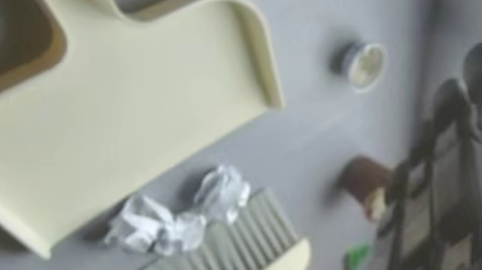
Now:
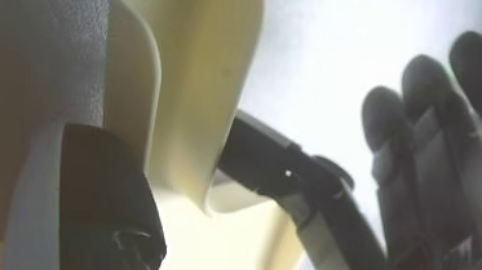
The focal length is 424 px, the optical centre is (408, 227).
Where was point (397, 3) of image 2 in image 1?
out of view
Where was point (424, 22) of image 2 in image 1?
out of view
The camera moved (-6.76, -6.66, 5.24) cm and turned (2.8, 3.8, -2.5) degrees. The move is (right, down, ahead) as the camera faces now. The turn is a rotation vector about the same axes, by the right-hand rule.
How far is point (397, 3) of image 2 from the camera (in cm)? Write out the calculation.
Match in image 1: out of view, so can't triangulate
Depth ~ 20.5 cm
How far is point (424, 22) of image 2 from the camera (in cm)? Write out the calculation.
Match in image 1: out of view, so can't triangulate
Depth ~ 23.4 cm
